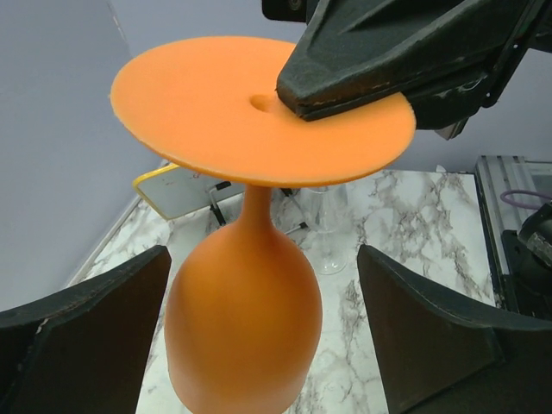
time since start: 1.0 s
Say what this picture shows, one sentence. An upside-down orange goblet-shaped object has its flat round base gripped by a dark gripper, with two more dark fingers either side of its rounded part.
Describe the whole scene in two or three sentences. A dark gripper reaches in from the upper right and holds the flat disc of an orange goblet-shaped object, while the camera's own dark fingers sit on either side below. Behind it is a white marble-patterned surface with a clear glass and a yellow-edged item on it. A plain grey wall fills the background.
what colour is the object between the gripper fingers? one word Orange
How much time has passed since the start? 1.0 s
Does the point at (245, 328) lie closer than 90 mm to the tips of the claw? yep
